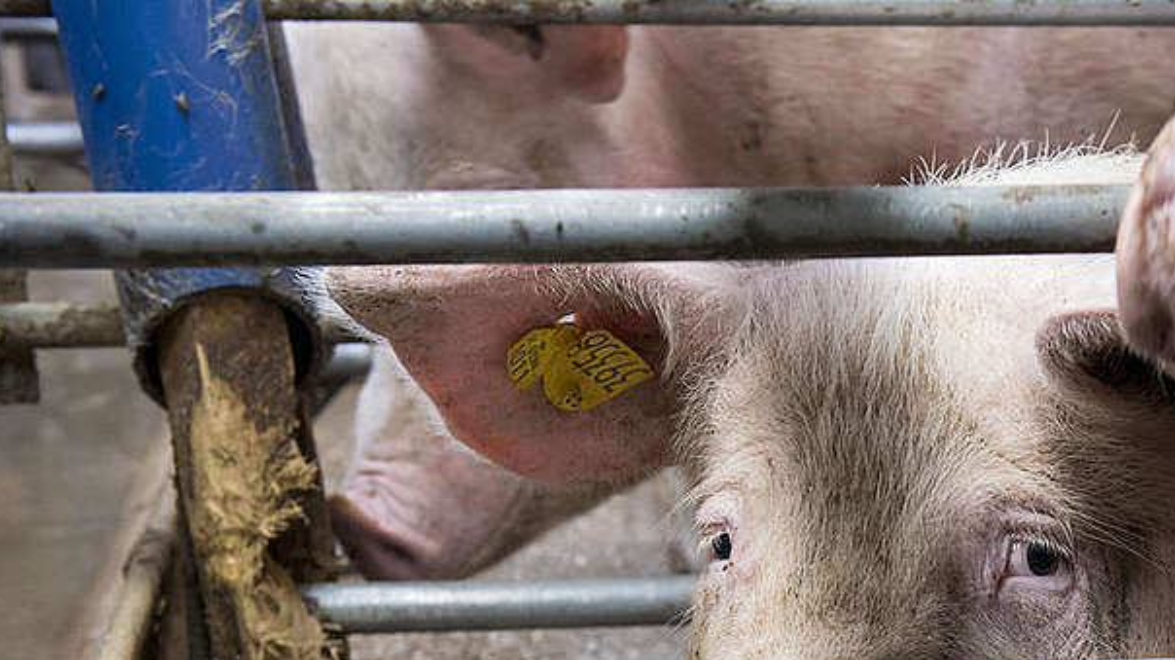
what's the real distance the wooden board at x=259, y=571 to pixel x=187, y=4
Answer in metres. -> roughly 0.29 m
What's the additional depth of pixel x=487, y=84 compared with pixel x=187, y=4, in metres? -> roughly 0.37 m
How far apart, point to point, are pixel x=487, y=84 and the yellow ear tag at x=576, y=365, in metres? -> roughly 0.55 m
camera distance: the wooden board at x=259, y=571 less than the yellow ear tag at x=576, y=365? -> no
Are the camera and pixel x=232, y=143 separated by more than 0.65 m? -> yes
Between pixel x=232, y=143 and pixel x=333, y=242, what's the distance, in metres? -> roughly 0.44 m
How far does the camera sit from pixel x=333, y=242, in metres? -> roughly 0.95 m
